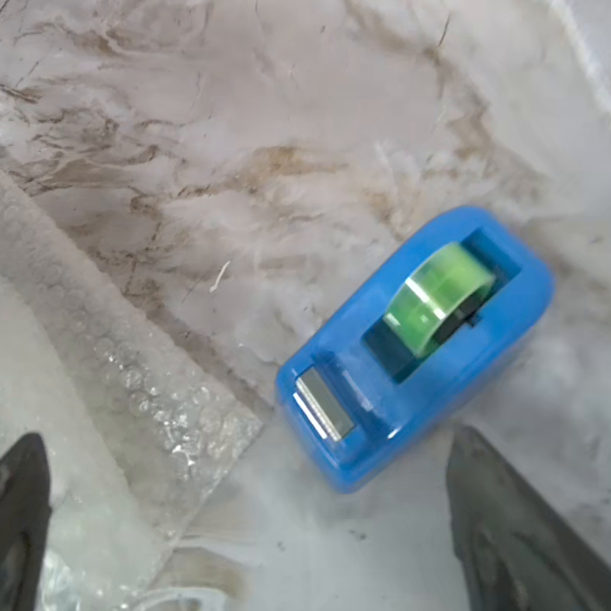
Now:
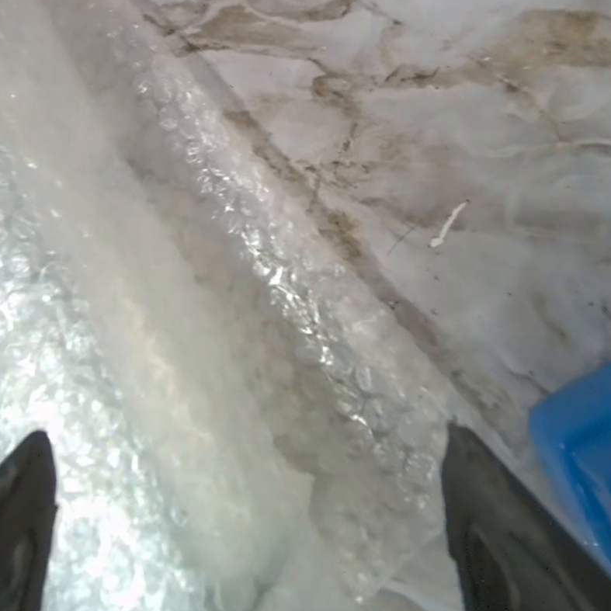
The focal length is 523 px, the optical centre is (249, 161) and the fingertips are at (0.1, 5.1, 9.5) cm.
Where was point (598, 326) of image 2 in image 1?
[311, 321]
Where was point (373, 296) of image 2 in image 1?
[165, 333]
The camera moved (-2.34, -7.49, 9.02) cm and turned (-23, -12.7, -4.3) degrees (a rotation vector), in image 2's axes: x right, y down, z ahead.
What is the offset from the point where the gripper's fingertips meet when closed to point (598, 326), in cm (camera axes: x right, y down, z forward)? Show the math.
In image 1: (311, 321)
Lens distortion: small
Corrected for the turn = (311, 321) rotated by (23, 12.7, 4.3) degrees = (425, 117)
Shift in y = 117 - 326 = -209 px
Pixels from centre = 117 - 161 = -44 px
Depth = (focal length × move down - pixels from centre × move ahead) / shift = (523 × (-7.49) - (-44) × 9.02) / (-209) = (-3917.27 - (-396.88)) / (-209) = -3520.39 / (-209) = 16.8 cm
Right of the camera ≈ 11.3 cm
Down from the camera ≈ 5.0 cm
From the fingertips = (right, down, depth) - fingertips = (11.3, 5.0, 16.8) - (0.1, 5.1, 9.5) = (11.2, -0.1, 7.3) cm
Between the fingers? no
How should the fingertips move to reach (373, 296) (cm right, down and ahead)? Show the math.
In image 1: (165, 333)
Lens distortion: small
Corrected for the turn = (165, 333) rotated by (23, 12.7, 4.3) degrees = (280, 114)
Shift in y = 114 - 296 = -182 px
Pixels from centre = 114 - 161 = -47 px
Depth = (focal length × move down - pixels from centre × move ahead) / shift = (523 × (-7.49) - (-47) × 9.02) / (-182) = (-3917.27 - (-423.94)) / (-182) = -3493.33 / (-182) = 19.2 cm
Right of the camera ≈ 4.6 cm
Down from the camera ≈ 4.7 cm
From the fingertips = (right, down, depth) - fingertips = (4.6, 4.7, 19.2) - (0.1, 5.1, 9.5) = (4.5, -0.4, 9.7) cm
Between the fingers? no
